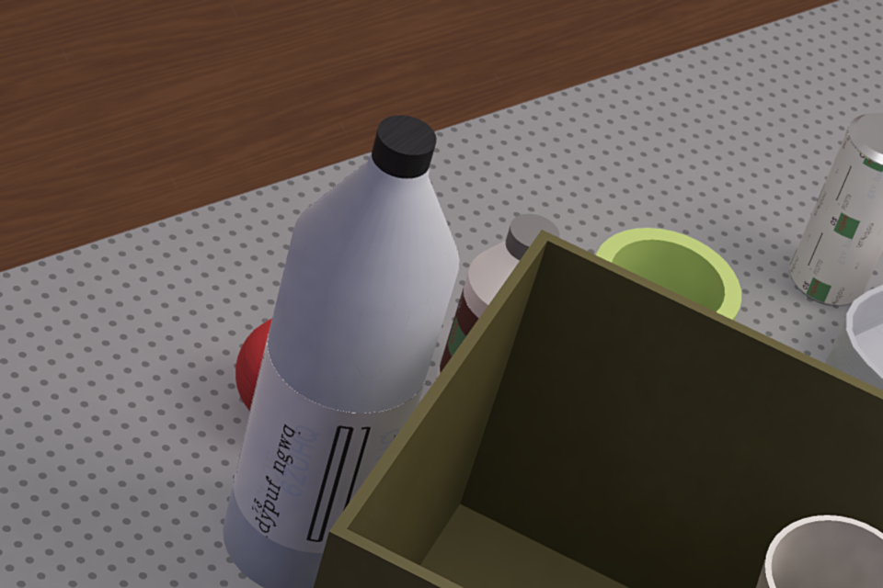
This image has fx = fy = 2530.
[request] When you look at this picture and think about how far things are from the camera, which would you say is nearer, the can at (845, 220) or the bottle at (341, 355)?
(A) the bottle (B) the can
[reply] A
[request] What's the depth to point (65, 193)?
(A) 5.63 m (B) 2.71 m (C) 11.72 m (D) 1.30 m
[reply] B
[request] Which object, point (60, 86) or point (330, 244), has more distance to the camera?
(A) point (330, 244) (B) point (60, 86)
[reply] B
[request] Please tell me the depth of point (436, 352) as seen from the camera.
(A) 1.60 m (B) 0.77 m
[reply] A
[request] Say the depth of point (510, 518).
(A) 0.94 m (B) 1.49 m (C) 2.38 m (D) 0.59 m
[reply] B
